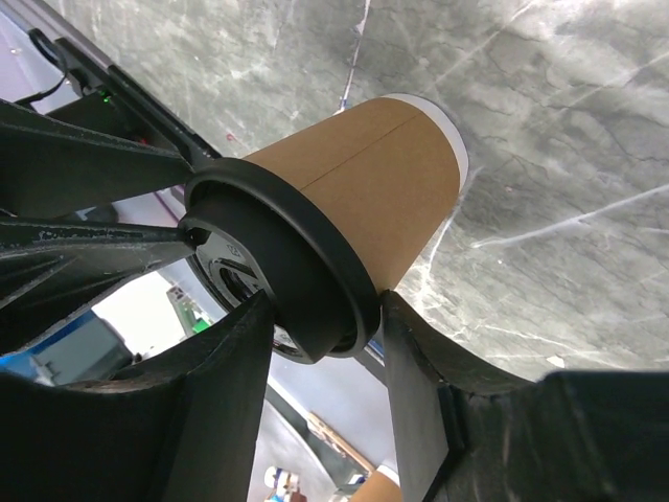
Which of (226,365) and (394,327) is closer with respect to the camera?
(226,365)

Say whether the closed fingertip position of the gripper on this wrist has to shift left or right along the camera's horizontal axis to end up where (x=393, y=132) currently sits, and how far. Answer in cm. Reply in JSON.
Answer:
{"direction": "right", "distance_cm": 2.4}

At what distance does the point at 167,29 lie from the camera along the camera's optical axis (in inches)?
11.14

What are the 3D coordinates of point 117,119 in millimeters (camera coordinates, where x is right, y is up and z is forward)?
(-217, 124, 393)

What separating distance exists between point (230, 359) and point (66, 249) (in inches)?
2.89

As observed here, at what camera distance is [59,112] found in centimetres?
36.7

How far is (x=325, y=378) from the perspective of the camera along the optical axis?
0.528 metres

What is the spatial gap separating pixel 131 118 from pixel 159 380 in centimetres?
39.7

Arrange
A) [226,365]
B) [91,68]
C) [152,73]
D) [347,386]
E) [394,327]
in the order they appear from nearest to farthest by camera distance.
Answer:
[226,365]
[394,327]
[152,73]
[91,68]
[347,386]

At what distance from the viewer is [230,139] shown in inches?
12.52

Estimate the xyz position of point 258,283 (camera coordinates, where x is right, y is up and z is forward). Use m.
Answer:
(-0.028, -0.012, 0.136)

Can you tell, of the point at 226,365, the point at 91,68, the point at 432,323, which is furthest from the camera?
the point at 91,68

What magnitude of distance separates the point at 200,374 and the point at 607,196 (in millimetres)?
153

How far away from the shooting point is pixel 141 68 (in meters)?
0.347

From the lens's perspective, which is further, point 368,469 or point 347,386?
point 368,469

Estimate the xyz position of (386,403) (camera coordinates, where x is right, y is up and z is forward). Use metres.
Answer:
(0.046, -0.163, 0.433)

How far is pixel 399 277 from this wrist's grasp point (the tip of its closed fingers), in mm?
27

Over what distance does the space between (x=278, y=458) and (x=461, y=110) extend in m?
1.085

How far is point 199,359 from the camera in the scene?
0.084 metres

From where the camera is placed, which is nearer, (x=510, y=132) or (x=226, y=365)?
(x=226, y=365)

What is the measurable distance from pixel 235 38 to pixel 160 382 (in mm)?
227

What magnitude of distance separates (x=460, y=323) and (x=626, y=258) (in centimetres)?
11.7

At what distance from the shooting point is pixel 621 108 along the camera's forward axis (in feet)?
0.433

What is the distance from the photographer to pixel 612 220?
0.156m

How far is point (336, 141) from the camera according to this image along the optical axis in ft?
0.470

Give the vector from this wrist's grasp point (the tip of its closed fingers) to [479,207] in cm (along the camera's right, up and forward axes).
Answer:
(7.1, 3.8, 4.7)

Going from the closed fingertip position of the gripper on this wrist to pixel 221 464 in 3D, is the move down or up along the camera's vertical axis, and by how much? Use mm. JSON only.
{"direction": "down", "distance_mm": 26}
